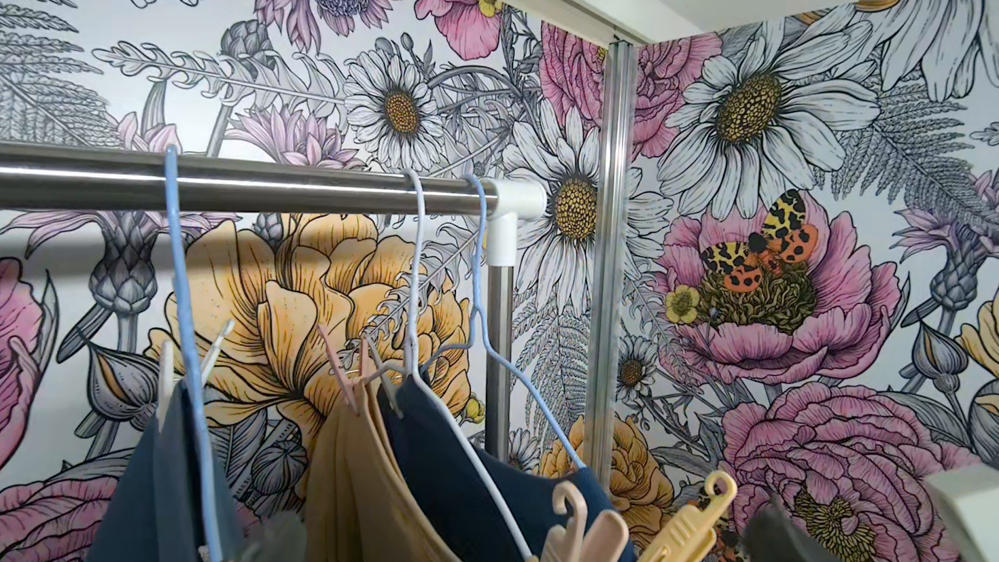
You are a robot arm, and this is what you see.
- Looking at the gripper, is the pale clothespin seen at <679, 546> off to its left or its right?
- right
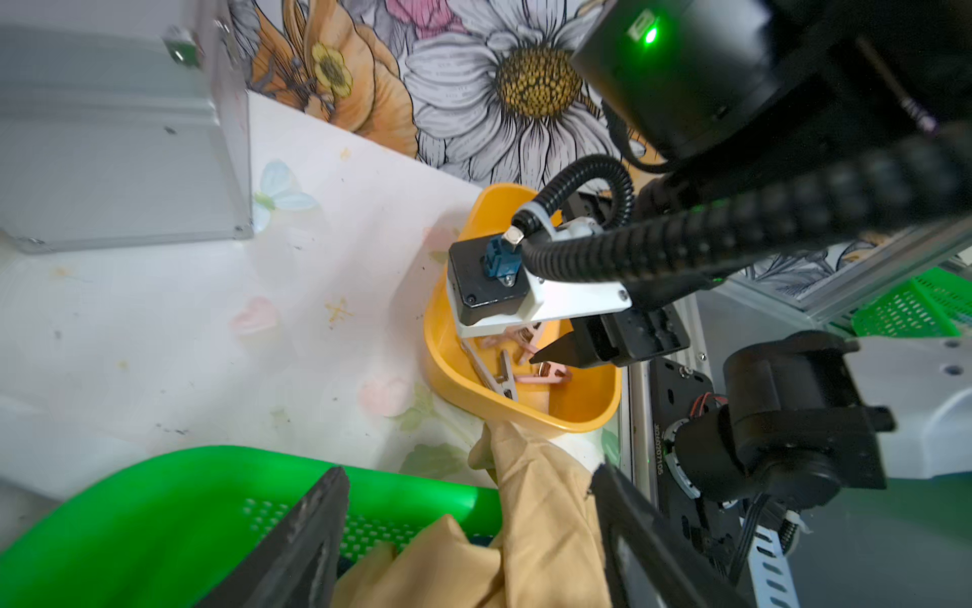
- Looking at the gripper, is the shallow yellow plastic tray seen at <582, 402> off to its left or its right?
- right
